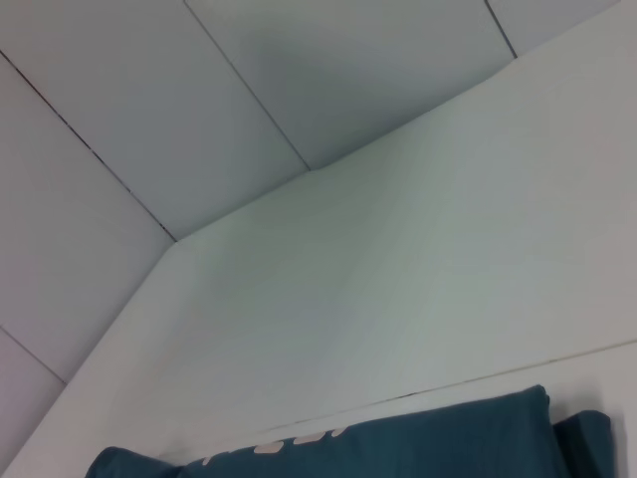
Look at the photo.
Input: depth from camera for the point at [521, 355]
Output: The range from the camera to the point at [521, 355] is 435 mm.
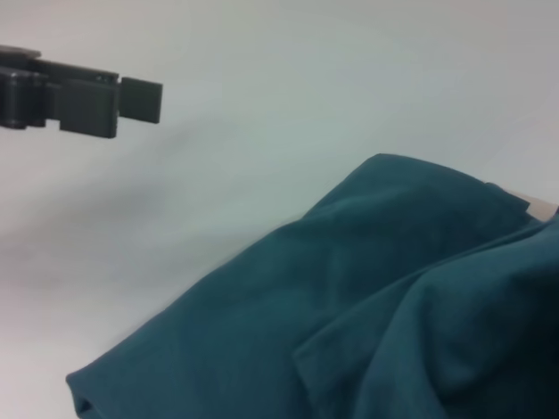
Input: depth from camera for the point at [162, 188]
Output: The range from the camera to the point at [162, 188] is 351 mm.
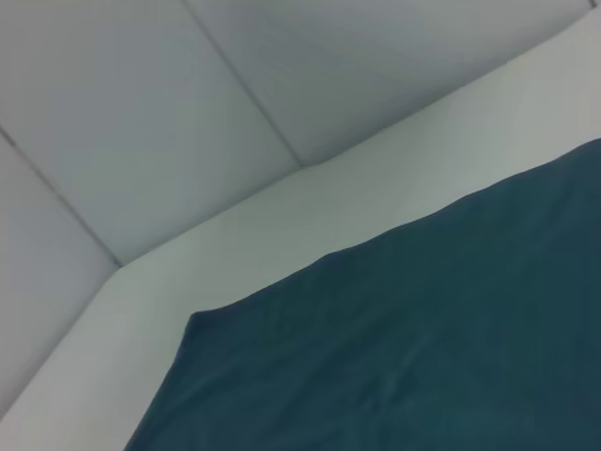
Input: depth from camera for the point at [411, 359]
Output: The range from the camera to the point at [411, 359] is 528 mm.
